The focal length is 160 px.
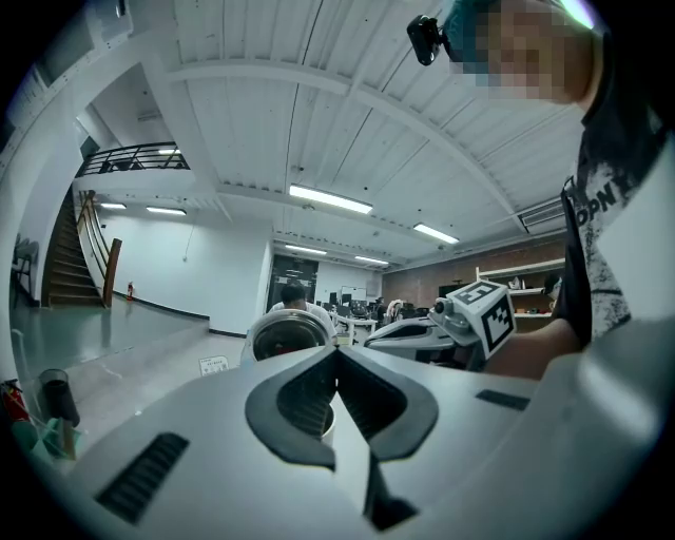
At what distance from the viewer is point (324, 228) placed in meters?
4.002

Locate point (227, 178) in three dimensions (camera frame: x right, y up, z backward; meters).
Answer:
(-1.891, 1.562, -2.216)

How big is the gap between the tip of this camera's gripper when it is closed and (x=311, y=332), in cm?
14.2

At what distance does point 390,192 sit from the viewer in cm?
237.2

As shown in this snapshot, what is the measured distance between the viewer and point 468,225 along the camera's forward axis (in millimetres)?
2813

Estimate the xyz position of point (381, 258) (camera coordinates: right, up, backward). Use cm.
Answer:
(141.3, 31.6, -492.6)

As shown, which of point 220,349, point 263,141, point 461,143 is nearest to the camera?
point 461,143

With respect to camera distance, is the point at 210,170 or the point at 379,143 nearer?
the point at 379,143

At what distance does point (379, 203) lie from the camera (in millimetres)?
2699

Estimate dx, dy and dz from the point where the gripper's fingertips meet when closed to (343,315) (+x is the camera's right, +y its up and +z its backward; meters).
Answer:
(0.145, -1.042, -3.495)

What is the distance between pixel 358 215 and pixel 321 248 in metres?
1.968

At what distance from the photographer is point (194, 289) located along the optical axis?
295.5 centimetres

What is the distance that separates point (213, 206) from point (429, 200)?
4.604 m

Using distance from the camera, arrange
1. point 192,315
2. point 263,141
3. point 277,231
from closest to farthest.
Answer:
point 263,141
point 192,315
point 277,231

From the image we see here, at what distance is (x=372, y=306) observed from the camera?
5.063 m

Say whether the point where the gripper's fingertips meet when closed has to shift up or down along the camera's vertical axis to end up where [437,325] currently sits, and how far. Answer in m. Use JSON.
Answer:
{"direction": "down", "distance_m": 0.027}

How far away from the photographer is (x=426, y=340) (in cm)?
16.9

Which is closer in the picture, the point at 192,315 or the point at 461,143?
the point at 461,143

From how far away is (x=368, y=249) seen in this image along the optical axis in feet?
16.749

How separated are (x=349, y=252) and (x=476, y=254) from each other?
359.5cm

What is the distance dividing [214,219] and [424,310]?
541.7 centimetres

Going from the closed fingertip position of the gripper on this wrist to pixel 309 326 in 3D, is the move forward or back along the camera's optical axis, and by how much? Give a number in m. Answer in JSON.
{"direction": "forward", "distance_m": 0.121}

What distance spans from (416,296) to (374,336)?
17.513 feet

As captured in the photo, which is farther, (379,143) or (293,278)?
(293,278)

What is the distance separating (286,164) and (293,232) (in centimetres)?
257.1

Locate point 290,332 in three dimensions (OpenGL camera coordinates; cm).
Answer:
(-7.1, -9.9, -23.2)

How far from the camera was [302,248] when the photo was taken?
4500 mm
